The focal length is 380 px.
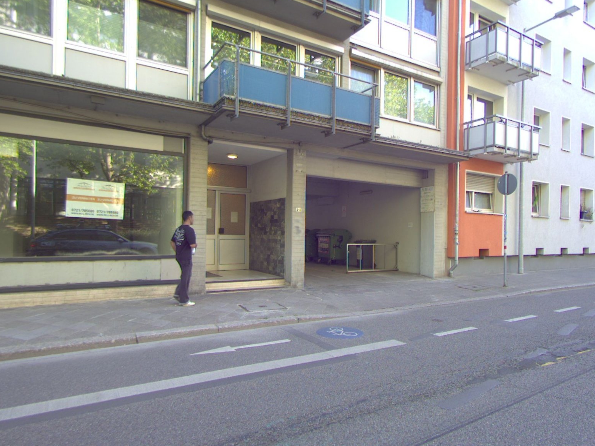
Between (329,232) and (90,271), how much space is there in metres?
9.61

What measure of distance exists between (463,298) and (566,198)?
427 inches

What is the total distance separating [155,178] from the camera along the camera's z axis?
35.5 ft

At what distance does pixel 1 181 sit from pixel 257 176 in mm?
7222

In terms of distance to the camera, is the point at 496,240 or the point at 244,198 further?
the point at 496,240

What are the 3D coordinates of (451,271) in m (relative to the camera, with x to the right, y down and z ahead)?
(5.12, 1.56, 12.67)

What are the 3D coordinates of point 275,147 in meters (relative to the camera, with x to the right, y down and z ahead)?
(-0.57, -1.81, 9.51)

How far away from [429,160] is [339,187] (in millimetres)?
5030

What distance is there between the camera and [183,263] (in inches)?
281

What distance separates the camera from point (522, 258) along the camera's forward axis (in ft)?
48.9

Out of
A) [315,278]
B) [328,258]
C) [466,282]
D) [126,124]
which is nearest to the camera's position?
[126,124]

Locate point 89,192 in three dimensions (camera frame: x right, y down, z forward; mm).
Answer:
(-4031, -564, 7275)

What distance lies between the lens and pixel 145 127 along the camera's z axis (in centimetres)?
775

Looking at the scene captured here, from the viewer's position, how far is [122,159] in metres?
9.01

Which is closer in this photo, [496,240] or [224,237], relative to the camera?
[224,237]

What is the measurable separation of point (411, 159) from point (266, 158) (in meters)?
4.51

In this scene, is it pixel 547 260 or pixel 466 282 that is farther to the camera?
pixel 547 260

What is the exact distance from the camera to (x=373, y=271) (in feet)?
40.7

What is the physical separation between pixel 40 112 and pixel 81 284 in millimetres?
3109

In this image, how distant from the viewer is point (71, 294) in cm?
707

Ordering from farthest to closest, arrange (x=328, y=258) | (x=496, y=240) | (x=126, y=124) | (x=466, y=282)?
(x=328, y=258) > (x=496, y=240) > (x=466, y=282) > (x=126, y=124)

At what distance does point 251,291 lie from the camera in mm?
8481

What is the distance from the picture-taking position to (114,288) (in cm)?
740
